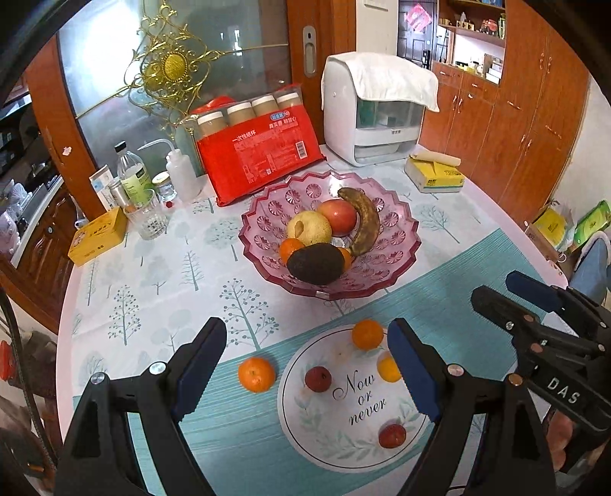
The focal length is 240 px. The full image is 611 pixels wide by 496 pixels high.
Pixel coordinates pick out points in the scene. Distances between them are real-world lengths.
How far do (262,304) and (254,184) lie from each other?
0.874ft

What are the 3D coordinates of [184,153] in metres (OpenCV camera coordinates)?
(-0.331, -0.291, 0.542)

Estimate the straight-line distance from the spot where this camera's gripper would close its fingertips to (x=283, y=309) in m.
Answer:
0.208

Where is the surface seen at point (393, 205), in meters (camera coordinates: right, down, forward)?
(0.155, -0.092, 0.381)

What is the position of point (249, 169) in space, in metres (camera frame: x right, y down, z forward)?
(-0.112, -0.186, 0.456)

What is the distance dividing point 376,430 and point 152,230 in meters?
0.538

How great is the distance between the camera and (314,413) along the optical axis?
0.790 ft

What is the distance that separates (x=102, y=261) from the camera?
405 mm

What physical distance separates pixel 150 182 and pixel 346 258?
500 millimetres

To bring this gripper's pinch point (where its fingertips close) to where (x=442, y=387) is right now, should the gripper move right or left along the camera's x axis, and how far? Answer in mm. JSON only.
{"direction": "right", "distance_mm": 48}

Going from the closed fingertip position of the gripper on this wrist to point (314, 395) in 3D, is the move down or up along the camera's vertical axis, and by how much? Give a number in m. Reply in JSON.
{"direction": "down", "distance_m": 0.135}

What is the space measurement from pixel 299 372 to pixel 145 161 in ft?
1.892

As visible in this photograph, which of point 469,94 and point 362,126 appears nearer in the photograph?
point 362,126

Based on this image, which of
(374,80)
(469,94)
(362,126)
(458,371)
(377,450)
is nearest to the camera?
(458,371)

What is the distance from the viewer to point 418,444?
19.9 cm

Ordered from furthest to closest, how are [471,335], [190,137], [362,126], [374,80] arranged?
[190,137] → [362,126] → [374,80] → [471,335]

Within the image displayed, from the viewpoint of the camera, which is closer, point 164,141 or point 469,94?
point 164,141

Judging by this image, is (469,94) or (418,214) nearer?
(418,214)

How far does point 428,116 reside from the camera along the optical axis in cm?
169.6

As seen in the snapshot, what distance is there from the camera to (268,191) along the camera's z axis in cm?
39.9

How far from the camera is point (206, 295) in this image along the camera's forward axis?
0.351 m

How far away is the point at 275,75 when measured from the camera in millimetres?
489

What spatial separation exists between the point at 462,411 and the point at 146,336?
40.3 cm

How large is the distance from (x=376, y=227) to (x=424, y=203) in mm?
198

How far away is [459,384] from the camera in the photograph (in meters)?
0.061

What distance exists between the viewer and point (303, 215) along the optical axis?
358mm

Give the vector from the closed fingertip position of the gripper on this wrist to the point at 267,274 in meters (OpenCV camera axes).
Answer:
(-0.045, -0.016, 0.157)
